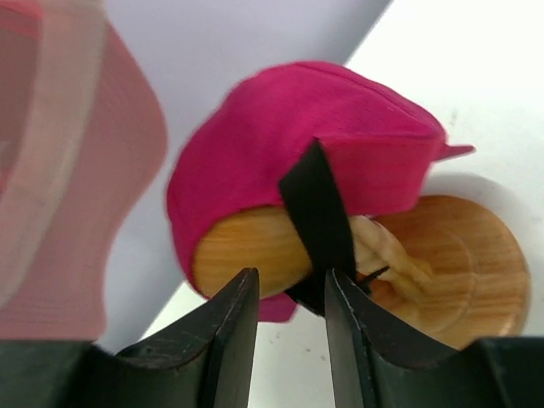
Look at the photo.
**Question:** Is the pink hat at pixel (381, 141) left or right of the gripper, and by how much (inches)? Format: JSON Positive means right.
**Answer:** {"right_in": 1.5}

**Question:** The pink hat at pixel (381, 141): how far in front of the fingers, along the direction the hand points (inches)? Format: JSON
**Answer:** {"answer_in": 1.6}

